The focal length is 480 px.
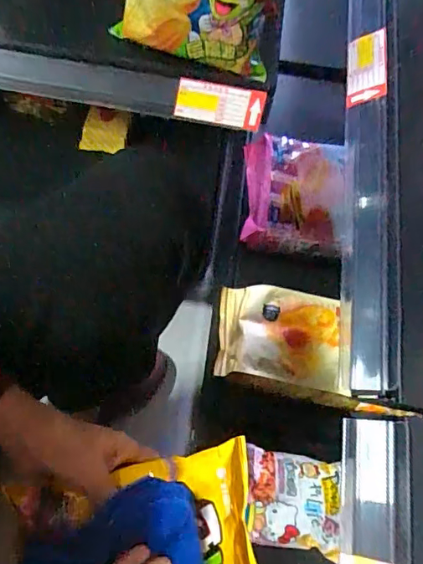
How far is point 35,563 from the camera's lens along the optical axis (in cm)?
33.5

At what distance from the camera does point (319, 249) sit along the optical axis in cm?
77.8

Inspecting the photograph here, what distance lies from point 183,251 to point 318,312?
0.273 meters

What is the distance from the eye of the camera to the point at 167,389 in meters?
0.842

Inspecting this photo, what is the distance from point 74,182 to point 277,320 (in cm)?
44.9

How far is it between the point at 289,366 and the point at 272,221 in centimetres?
22.2

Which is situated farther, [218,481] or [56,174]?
[56,174]

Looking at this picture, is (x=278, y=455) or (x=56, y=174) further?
(x=56, y=174)

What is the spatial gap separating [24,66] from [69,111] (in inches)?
11.94

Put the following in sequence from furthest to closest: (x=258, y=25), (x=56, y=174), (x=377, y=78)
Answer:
1. (x=56, y=174)
2. (x=377, y=78)
3. (x=258, y=25)

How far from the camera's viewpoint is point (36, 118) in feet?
2.648

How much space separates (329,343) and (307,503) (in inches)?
8.41

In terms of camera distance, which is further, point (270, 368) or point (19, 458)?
point (270, 368)

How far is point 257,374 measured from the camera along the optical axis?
0.671m

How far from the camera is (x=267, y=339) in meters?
0.696

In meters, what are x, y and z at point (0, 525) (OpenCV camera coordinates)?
(-0.167, 0.195, 0.344)

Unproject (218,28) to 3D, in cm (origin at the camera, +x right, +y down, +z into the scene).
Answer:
(0.1, -24.1, 47.9)

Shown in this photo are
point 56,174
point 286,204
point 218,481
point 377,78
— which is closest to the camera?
point 218,481

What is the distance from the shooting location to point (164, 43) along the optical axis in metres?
0.502

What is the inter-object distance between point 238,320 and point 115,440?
350 millimetres

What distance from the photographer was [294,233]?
761 mm

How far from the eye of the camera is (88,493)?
36.4 cm

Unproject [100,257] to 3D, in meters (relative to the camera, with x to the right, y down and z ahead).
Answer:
(-0.205, -0.041, 0.844)
